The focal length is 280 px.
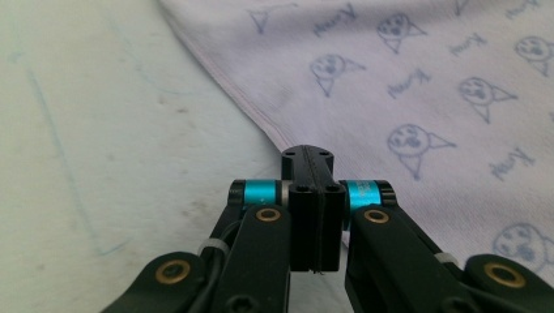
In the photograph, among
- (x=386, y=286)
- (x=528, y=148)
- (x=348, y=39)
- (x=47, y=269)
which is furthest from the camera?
(x=348, y=39)

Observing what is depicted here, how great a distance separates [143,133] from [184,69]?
0.150ft

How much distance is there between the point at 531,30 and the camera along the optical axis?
0.173 meters

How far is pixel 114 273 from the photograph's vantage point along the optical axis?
4.40 inches

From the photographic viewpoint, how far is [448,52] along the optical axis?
0.166 m

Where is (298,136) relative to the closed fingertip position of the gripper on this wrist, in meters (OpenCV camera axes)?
(0.001, -0.018, 0.027)

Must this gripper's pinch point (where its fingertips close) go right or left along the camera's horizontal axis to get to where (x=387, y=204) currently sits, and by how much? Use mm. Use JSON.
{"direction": "right", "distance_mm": 22}

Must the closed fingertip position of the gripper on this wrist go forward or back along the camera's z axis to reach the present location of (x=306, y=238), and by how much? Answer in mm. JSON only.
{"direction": "back", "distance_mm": 33}

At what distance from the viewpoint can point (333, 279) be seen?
10.9cm

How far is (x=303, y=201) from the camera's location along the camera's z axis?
79mm

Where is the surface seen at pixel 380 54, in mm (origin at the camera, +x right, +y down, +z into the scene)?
(61, -60, 166)

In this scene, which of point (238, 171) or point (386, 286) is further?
point (238, 171)

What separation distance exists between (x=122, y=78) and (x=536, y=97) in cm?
22.6

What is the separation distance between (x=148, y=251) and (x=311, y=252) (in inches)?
2.85

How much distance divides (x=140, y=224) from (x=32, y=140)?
0.079 meters

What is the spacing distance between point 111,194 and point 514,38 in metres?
0.240

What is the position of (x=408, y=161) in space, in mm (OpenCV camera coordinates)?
(62, 2, 133)

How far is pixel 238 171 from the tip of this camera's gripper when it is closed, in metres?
0.033

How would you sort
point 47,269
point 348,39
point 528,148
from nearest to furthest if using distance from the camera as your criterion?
point 47,269 < point 528,148 < point 348,39

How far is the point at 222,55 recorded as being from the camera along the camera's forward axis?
0.168 meters

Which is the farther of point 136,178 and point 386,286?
point 136,178

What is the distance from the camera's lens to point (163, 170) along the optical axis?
133mm

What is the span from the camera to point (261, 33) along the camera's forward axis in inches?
6.94

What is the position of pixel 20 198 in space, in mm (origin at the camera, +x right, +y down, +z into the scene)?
(-117, 19, 128)

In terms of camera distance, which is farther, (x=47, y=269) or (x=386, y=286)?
(x=47, y=269)

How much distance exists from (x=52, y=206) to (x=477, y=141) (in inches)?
7.89

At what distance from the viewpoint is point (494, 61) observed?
16.2 cm
